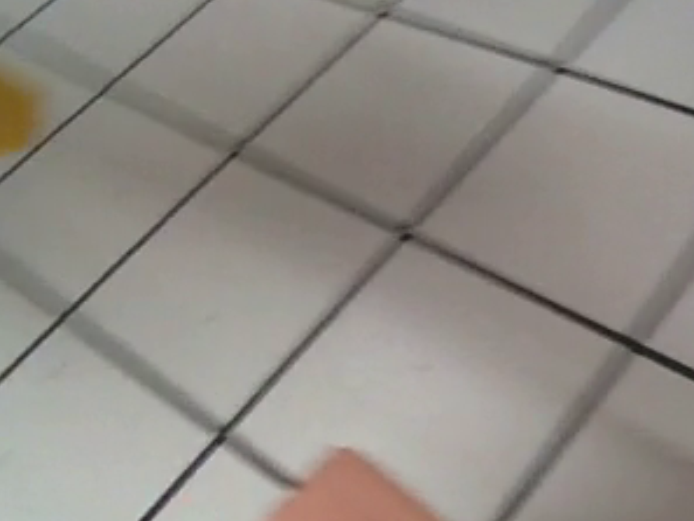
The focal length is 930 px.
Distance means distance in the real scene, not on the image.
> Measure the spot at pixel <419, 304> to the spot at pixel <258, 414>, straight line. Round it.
around 0.07 meters
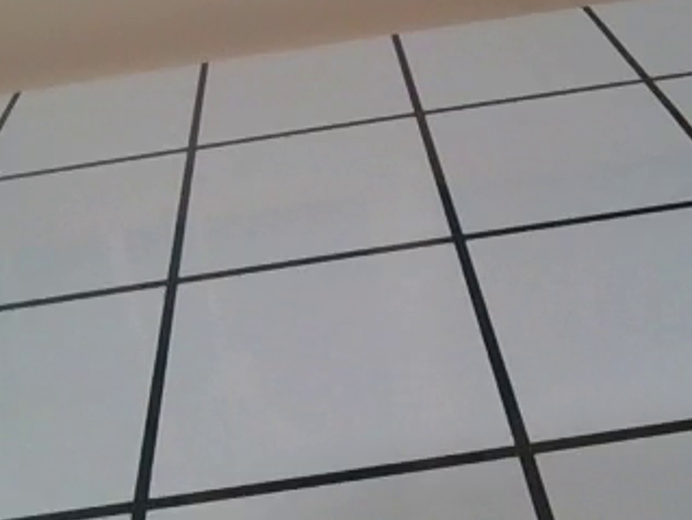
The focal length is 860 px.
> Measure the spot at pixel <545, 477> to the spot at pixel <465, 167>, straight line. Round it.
around 0.16 meters
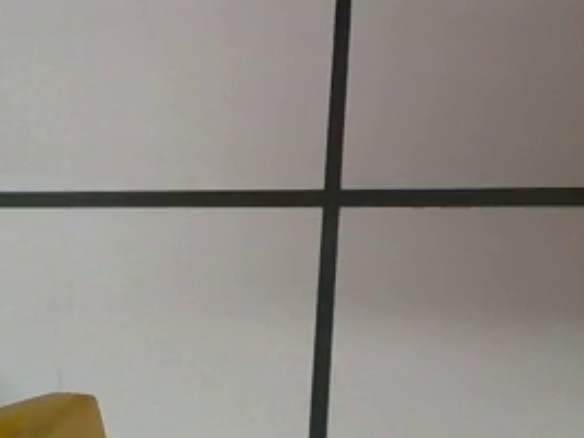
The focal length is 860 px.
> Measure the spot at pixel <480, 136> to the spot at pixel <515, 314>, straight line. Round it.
around 0.04 meters
